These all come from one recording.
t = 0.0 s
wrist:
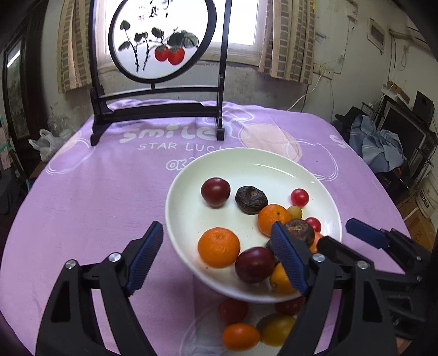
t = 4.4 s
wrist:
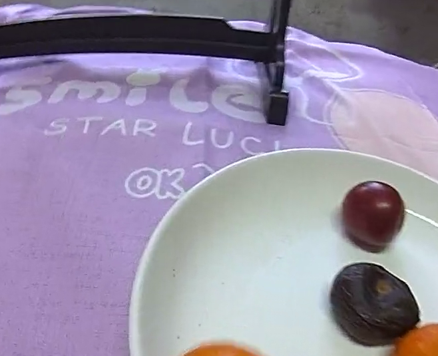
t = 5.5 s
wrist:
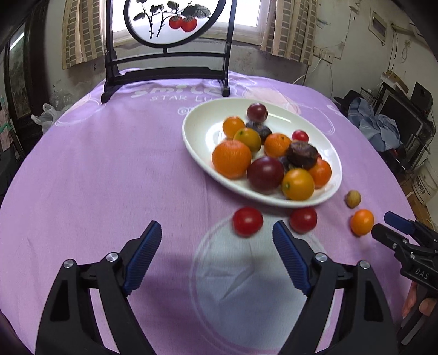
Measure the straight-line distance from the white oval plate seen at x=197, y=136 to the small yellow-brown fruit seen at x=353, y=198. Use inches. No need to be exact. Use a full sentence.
The segment joining the white oval plate seen at x=197, y=136 and the small yellow-brown fruit seen at x=353, y=198 has a length of 10 in.
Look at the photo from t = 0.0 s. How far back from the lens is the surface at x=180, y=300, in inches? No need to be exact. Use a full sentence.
The z-distance from the camera to the surface at x=180, y=300 is 6 in.
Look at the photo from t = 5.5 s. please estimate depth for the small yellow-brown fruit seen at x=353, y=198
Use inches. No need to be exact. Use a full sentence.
In camera coordinates, the small yellow-brown fruit seen at x=353, y=198 has a depth of 8 in.
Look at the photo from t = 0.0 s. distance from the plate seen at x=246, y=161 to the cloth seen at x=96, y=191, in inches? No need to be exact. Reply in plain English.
Straight-line distance, the plate seen at x=246, y=161 to the cloth seen at x=96, y=191: 11 in.
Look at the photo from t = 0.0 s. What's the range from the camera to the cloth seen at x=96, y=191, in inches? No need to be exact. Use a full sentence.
From where the picture was taken, the cloth seen at x=96, y=191 is about 9 in away.
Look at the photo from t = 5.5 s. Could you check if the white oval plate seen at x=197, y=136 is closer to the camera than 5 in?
No
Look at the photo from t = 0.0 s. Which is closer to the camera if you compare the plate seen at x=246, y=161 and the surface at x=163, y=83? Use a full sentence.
Between the plate seen at x=246, y=161 and the surface at x=163, y=83, the one more in the foreground is the plate seen at x=246, y=161.
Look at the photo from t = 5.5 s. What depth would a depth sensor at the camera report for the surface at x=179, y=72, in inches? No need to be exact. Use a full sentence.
The camera sees the surface at x=179, y=72 at a depth of 16 in.
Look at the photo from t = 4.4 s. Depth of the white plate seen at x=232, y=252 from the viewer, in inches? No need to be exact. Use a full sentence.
In camera coordinates, the white plate seen at x=232, y=252 has a depth of 8 in.
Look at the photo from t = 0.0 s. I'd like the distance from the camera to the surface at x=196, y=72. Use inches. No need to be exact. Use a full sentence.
The camera sees the surface at x=196, y=72 at a depth of 34 in.
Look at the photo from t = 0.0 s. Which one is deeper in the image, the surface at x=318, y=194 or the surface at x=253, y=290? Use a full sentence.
Of the two, the surface at x=253, y=290 and the surface at x=318, y=194, the farther is the surface at x=318, y=194.
